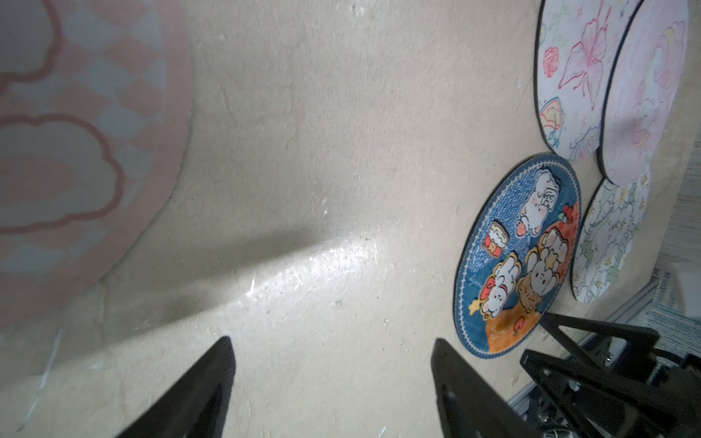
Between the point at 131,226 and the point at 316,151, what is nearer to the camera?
the point at 131,226

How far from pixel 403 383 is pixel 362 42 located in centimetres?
20.9

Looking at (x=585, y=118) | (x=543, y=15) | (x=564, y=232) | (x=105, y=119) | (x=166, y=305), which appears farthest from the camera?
(x=564, y=232)

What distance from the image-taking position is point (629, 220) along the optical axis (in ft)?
1.023

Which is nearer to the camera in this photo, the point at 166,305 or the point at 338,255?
the point at 166,305

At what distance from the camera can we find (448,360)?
8.2cm

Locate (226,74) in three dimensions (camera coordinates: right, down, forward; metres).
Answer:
(-0.044, -0.049, 0.093)

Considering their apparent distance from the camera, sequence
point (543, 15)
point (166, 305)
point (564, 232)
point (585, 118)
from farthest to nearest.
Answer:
1. point (564, 232)
2. point (585, 118)
3. point (543, 15)
4. point (166, 305)

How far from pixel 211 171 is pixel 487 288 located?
0.710 feet

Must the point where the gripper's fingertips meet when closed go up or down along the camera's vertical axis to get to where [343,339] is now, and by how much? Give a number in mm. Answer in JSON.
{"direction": "down", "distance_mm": 21}

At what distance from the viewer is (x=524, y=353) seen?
0.227 meters

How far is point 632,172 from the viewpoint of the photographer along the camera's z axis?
27.9cm

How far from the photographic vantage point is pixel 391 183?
0.451 feet

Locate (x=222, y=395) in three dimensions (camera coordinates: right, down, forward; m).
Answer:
(-0.042, 0.059, 0.085)

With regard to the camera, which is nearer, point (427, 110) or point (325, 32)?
point (325, 32)

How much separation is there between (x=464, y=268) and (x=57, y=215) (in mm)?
216

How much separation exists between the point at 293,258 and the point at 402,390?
0.460 ft

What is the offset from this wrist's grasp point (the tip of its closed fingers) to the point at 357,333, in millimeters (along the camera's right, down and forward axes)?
(9, 19, 57)

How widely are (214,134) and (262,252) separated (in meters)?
0.051

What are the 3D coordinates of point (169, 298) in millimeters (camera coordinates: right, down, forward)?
(-71, 33, 101)

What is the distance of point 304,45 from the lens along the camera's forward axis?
0.102 m

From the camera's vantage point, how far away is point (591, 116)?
215mm

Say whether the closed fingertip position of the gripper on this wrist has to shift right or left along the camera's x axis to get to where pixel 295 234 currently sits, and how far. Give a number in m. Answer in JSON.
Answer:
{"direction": "left", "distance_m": 0.023}

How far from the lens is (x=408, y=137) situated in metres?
0.136

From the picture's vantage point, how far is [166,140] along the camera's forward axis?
0.289 feet

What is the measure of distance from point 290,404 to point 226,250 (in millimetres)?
98

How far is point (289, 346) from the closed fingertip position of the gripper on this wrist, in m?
0.050
